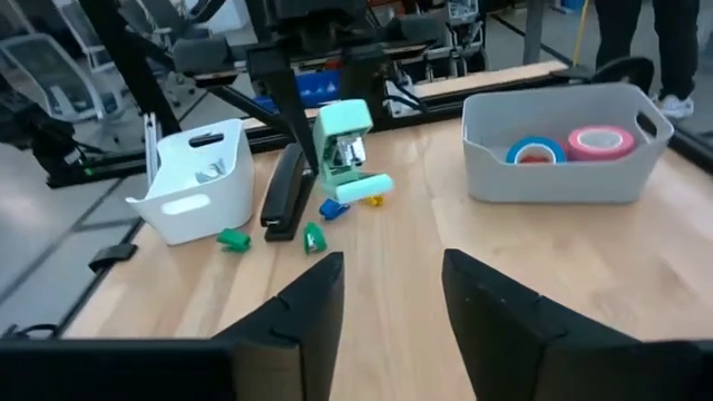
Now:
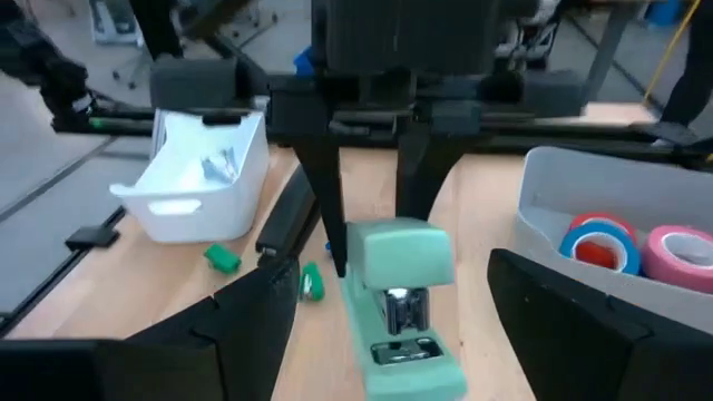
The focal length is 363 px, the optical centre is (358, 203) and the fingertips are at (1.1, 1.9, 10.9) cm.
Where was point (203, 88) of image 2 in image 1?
[208, 52]
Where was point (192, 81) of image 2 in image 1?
[200, 49]
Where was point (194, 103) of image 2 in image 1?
[203, 63]
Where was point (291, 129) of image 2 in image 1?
[265, 69]
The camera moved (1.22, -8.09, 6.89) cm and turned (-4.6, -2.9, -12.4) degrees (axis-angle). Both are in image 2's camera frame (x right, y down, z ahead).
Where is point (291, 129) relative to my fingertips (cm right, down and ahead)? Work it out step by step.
Match in image 1: (265, 69)
Lens distortion: small
With the camera's turn undone = (265, 69) rotated by (4.6, 2.9, 12.4) degrees = (316, 21)
Disparity in y = 21 − 129 = -108 px
Pixels from centre = 21 − 203 = -182 px
Depth = (focal length × move down − pixels from centre × move ahead) ÷ disparity = (363 × (-8.09) − (-182) × 6.89) ÷ (-108) = (-2936.67 − (-1253.98)) ÷ (-108) = -1682.69 ÷ (-108) = 15.6 cm
Right of the camera = (x − centre x) × depth ÷ focal length = (291 − 358) × 15.6 ÷ 363 = -2.9 cm
Down from the camera = (y − centre y) × depth ÷ focal length = (129 − 203) × 15.6 ÷ 363 = -3.2 cm
From the fingertips = (right, down, depth) − fingertips = (-2.9, -3.2, 15.6) − (1.1, 1.9, 10.9) = (-4.0, -5.1, 4.7) cm
Between the fingers? no
